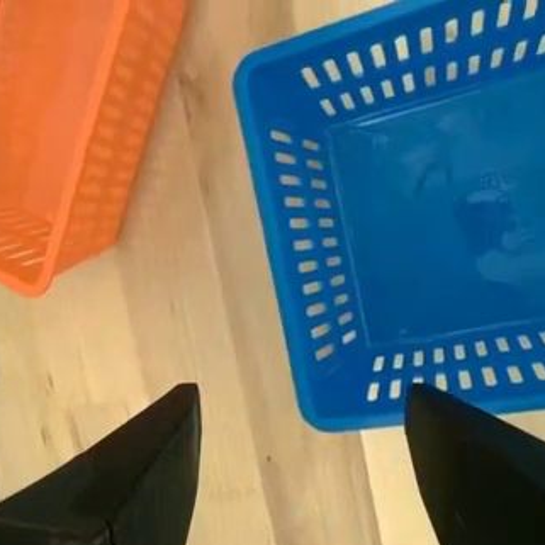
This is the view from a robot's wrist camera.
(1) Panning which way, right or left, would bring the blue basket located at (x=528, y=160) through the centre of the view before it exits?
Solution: right
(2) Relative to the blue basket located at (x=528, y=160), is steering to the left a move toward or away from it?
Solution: away from
